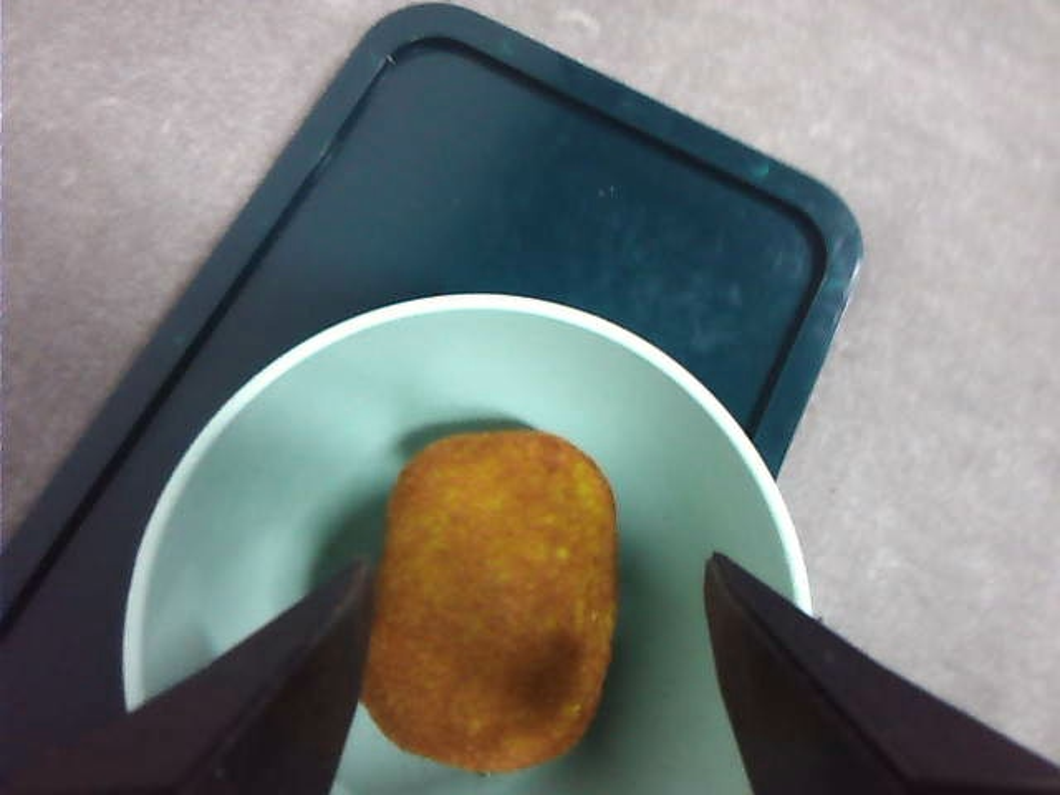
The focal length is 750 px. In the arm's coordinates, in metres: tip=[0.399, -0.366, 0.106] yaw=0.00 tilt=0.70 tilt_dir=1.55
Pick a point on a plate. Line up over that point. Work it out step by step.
Plate: at (663, 481)
Spot straight below the gripper: (545, 593)
Error right in the image ≈ 0.026 m
Error up in the image ≈ 0.025 m
Image right, in the arm's axes = (cos(yaw), sin(yaw)) = (cos(0.00), sin(0.00)) = (1.000, 0.000)
Image up, in the arm's axes = (-sin(yaw), cos(yaw)) = (0.000, 1.000)
Move = error right × image right + error up × image up = 0.026 × (1.000, 0.000) + 0.025 × (0.000, 1.000) = (0.026, 0.025) m
New position = tip + move = (0.399, -0.366) + (0.026, 0.025) = (0.425, -0.341) m
Distance to move = √(0.026² + 0.025²) = 0.036 m
Lined up before the move (within 0.02 m)? 0.036 ≥ 0.02, so no
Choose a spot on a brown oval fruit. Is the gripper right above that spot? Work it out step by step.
Brown oval fruit: at (492, 618)
Spot straight below the gripper: (545, 593)
Error right in the image ≈ -0.010 m
Error up in the image ≈ -0.005 m
Image right, in the arm's axes = (cos(yaw), sin(yaw)) = (cos(0.00), sin(0.00)) = (1.000, 0.000)
Image up, in the arm's axes = (-sin(yaw), cos(yaw)) = (0.000, 1.000)
Move = error right × image right + error up × image up = -0.010 × (1.000, 0.000) + (-0.005) × (0.000, 1.000) = (-0.010, -0.005) m
New position = tip + move = (0.399, -0.366) + (-0.010, -0.005) = (0.389, -0.371) m
Distance to move = √((-0.010)² + (-0.005)²) = 0.011 m
Lined up (within 0.02 m)? 0.011 < 0.02, so yes
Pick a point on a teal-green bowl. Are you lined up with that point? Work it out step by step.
Teal-green bowl: at (250, 515)
Spot straight below the gripper: (545, 593)
Error right in the image ≈ -0.061 m
Error up in the image ≈ 0.016 m
Image right, in the arm's axes = (cos(yaw), sin(yaw)) = (cos(0.00), sin(0.00)) = (1.000, 0.000)
Image up, in the arm's axes = (-sin(yaw), cos(yaw)) = (0.000, 1.000)
Move = error right × image right + error up × image up = -0.061 × (1.000, 0.000) + 0.016 × (0.000, 1.000) = (-0.061, 0.016) m
New position = tip + move = (0.399, -0.366) + (-0.061, 0.016) = (0.338, -0.350) m
Distance to move = √((-0.061)² + 0.016²) = 0.063 m
Lined up (within 0.02 m)? 0.063 ≥ 0.02, so no
